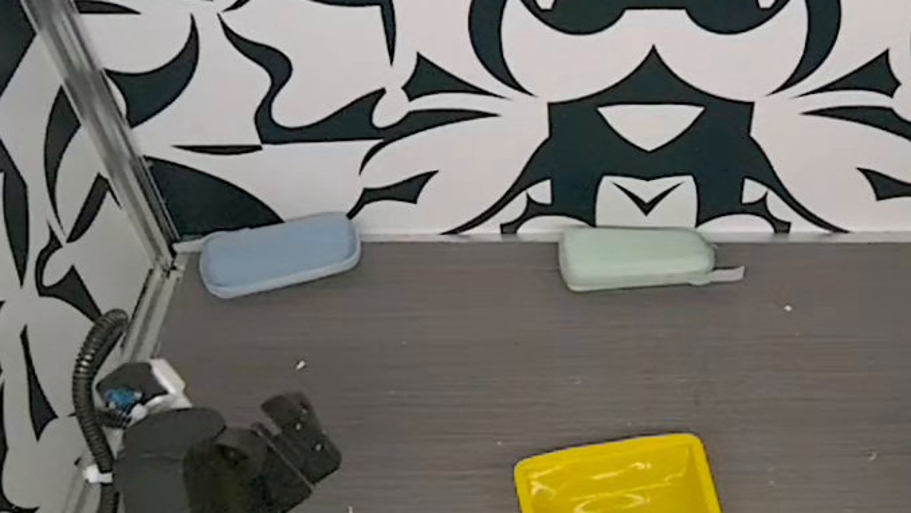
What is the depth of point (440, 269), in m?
1.242
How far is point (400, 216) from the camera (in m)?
1.258
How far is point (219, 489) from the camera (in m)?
0.598
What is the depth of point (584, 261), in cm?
117.6
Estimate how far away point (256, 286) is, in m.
1.172
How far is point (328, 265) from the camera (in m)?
1.184
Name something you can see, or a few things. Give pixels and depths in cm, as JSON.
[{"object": "green eyeglass case", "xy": [589, 261], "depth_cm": 117.1}]
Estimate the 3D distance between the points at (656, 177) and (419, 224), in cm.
30.1
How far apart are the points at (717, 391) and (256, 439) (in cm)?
53.8
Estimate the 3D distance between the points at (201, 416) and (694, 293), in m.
0.675
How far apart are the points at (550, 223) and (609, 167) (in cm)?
10.8
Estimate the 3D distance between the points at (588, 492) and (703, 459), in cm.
12.9
